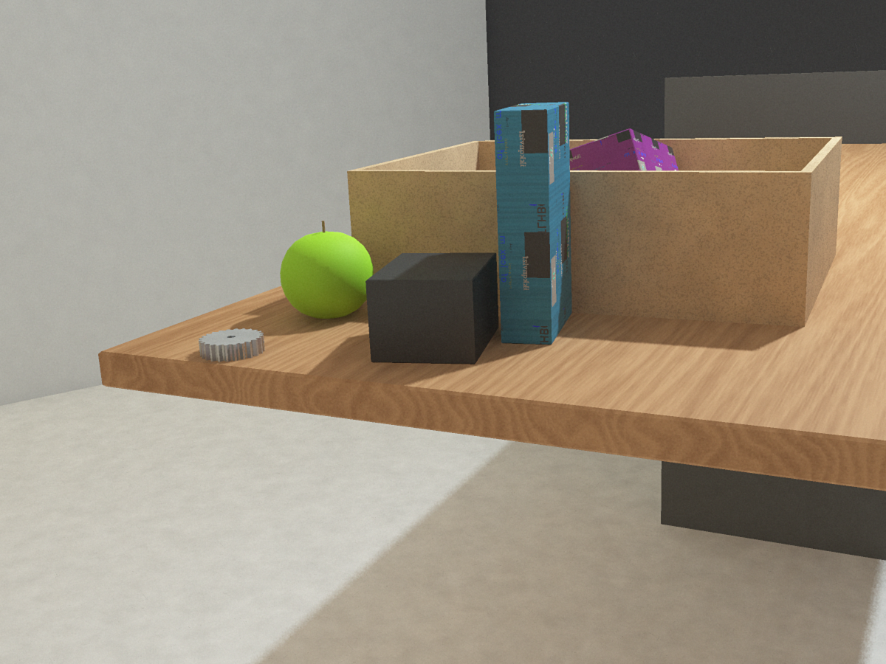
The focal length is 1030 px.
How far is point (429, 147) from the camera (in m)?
4.557
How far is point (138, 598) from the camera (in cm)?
233.6
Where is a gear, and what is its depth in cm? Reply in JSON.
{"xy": [231, 344], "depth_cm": 78.5}
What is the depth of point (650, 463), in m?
2.954
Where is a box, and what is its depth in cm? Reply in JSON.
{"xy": [433, 308], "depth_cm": 74.4}
